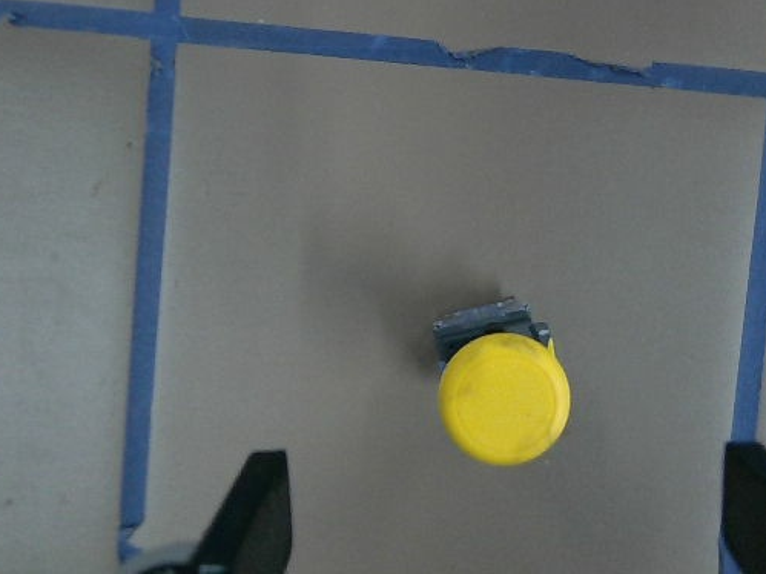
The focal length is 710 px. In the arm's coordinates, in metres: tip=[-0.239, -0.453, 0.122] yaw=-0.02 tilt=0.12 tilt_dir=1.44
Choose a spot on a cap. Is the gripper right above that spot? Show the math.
Cap: pixel (504, 396)
Going straight down, the gripper lands at: (487, 406)
Error right in the image ≈ 0.005 m
Error up in the image ≈ 0.003 m
Image right, in the arm's axes = (cos(yaw), sin(yaw)) = (cos(-0.02), sin(-0.02)) = (1.000, -0.020)
Image up, in the arm's axes = (-sin(yaw), cos(yaw)) = (0.020, 1.000)
Move = error right * image right + error up * image up = 0.005 * (1.000, -0.020) + 0.003 * (0.020, 1.000) = (0.005, 0.003) m
Target = tip + move = (-0.239, -0.453) + (0.005, 0.003) = (-0.234, -0.450) m
Distance to move = sqrt(0.005^2 + 0.003^2) = 0.006 m
Lined up (within 0.02 m)? 0.006 < 0.02, so yes
